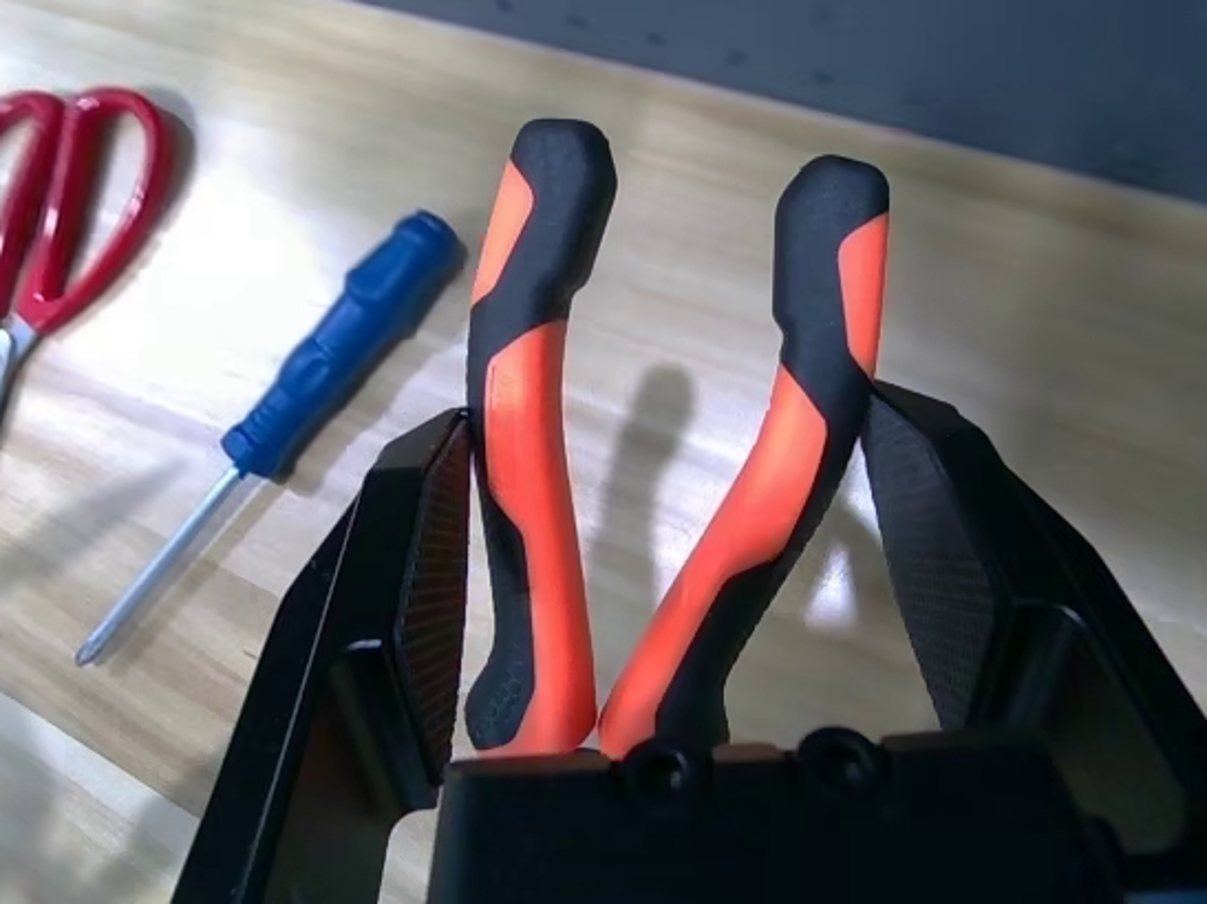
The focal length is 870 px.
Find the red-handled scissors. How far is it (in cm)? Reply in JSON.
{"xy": [18, 296], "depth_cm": 28.3}
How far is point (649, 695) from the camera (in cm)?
11.5
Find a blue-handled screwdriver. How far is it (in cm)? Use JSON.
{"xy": [391, 287], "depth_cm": 24.4}
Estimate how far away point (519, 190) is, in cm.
12.3
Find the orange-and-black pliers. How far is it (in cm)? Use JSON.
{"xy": [532, 704], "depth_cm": 12.0}
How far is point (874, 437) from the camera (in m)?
0.120
